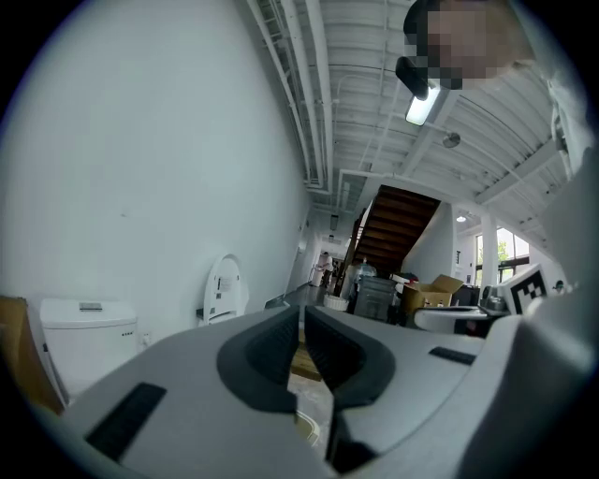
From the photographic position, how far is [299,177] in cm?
225.4

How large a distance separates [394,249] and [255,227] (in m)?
3.20

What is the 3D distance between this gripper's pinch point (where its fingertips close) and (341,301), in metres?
1.96

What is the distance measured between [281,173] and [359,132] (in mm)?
1212

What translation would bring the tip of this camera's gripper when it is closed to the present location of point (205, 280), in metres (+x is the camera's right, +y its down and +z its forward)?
(-0.664, 0.225, 0.729)

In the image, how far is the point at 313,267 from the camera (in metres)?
4.39

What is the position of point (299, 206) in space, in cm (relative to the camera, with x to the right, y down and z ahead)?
(-2.9, -62.6, 260.8)

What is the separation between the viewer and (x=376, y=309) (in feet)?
5.72

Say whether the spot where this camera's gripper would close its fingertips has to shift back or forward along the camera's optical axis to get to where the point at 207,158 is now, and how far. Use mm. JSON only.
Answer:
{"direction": "forward", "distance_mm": 549}

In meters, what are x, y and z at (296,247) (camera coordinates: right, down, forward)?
(-0.113, 0.170, 2.993)

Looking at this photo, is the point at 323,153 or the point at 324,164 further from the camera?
the point at 324,164

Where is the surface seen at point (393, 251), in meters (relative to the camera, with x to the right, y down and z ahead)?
(2.230, 0.284, 3.072)

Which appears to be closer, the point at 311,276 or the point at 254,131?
the point at 254,131

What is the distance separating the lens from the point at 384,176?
1.86 metres

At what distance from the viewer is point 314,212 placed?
12.846 feet

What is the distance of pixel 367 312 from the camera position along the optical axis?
1.76 meters

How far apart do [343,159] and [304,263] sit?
285.7cm

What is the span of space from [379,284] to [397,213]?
64.97 inches

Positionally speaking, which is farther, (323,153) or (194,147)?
(323,153)

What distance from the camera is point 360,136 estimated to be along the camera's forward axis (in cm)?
160.0

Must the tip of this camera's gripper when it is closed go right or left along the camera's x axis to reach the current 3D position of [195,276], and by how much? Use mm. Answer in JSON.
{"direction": "left", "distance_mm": 677}

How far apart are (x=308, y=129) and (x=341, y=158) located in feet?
2.39

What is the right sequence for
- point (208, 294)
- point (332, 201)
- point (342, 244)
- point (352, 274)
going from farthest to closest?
point (342, 244) > point (332, 201) > point (352, 274) > point (208, 294)

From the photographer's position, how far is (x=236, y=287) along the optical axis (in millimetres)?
1055

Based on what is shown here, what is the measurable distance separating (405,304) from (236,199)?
238.3 centimetres

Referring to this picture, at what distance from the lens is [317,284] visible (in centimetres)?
431.1

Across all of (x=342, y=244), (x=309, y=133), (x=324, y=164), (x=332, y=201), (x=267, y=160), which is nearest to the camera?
(x=267, y=160)
